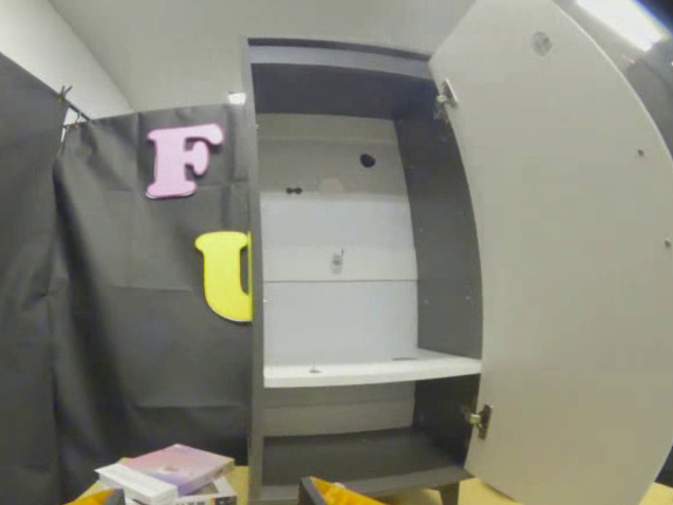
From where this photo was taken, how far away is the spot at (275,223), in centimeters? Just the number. 80.9
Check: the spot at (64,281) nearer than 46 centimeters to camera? no
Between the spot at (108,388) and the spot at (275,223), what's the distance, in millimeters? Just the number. 735
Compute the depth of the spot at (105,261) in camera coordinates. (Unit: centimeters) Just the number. 98.6
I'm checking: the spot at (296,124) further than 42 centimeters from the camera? yes
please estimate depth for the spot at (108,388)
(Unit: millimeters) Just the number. 865
